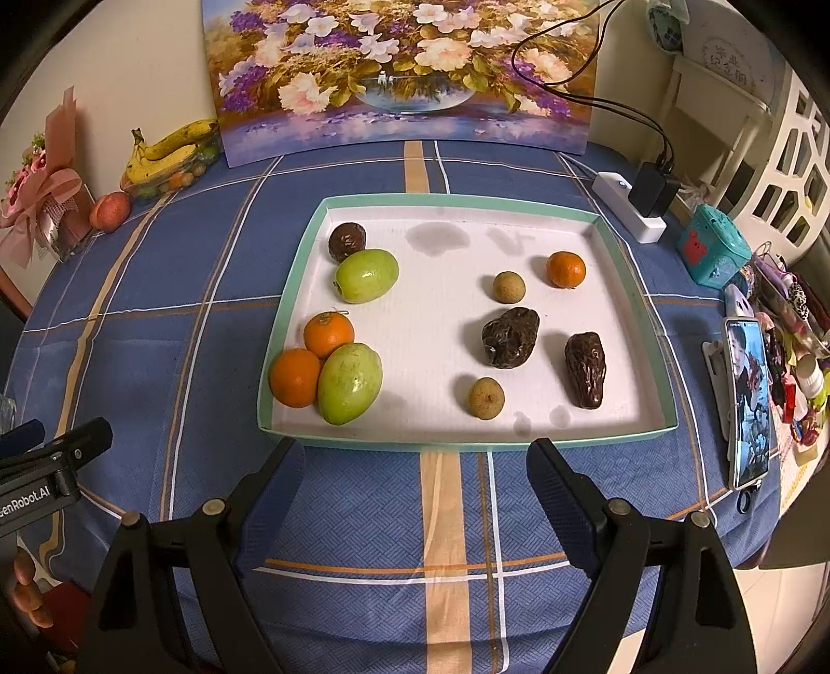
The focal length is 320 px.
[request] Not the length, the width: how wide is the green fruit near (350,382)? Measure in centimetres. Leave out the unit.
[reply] 3.6
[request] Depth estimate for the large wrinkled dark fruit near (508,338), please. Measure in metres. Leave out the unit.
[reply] 0.199
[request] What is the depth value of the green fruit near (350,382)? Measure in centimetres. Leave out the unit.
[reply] 18.2
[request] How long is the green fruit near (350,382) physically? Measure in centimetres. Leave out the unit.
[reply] 5.2
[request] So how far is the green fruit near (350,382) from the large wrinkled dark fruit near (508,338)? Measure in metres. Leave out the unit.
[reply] 0.103
